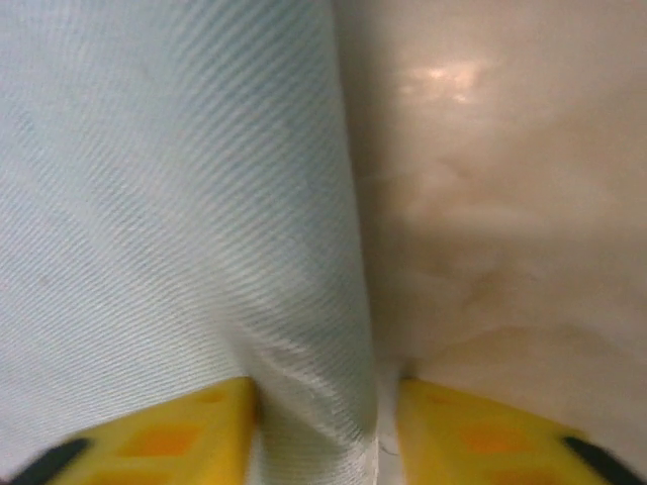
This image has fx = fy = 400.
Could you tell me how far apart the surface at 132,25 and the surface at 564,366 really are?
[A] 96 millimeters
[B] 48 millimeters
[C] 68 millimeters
A
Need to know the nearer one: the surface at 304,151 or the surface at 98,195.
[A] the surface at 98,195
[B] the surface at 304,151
B
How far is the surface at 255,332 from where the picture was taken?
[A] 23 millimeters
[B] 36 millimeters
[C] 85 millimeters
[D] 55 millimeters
C
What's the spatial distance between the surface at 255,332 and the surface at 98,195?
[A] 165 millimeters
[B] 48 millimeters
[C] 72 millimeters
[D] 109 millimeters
B
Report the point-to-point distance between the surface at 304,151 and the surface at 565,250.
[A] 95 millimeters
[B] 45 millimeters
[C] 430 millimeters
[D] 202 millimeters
B
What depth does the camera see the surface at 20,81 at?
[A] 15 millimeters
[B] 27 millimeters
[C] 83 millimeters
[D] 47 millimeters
C
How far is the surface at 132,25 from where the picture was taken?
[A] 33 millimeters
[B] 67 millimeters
B
